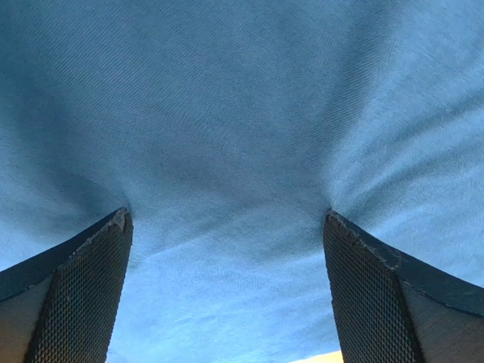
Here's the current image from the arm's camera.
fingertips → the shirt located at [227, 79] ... 6 centimeters
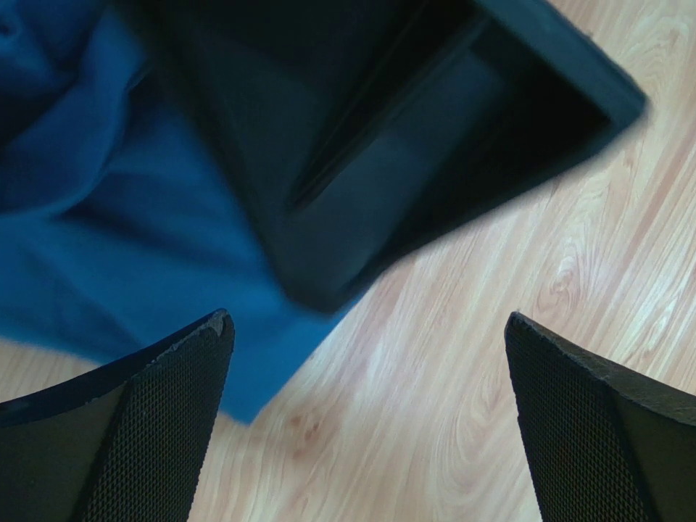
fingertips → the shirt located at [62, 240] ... 12 centimeters
